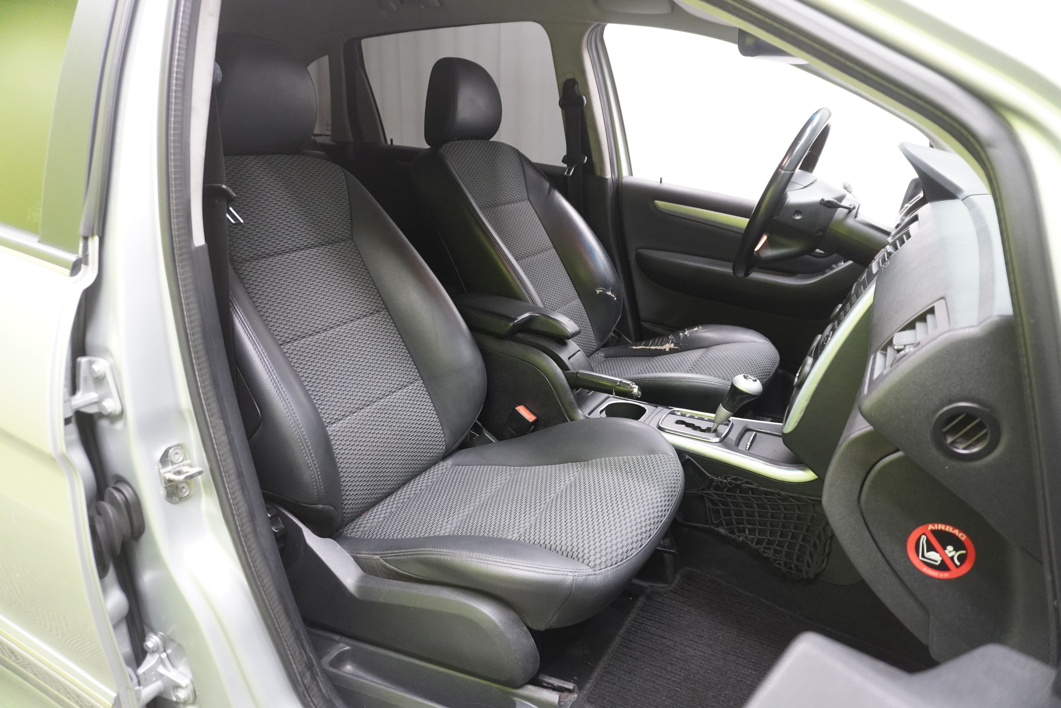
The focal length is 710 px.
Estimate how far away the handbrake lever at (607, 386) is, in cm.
142.3
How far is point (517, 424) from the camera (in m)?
1.437
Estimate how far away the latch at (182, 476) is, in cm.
80.0
